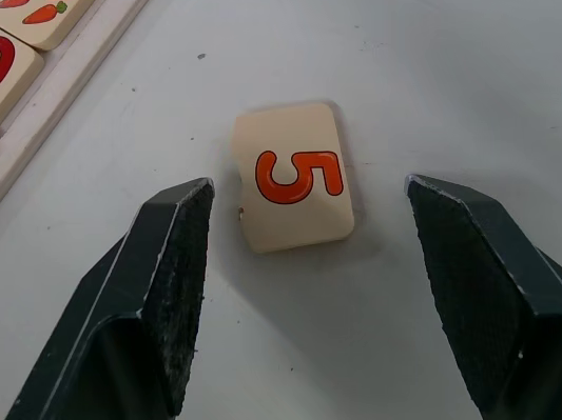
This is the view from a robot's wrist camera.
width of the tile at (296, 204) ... 27 millimeters
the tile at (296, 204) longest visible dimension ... 37 millimeters
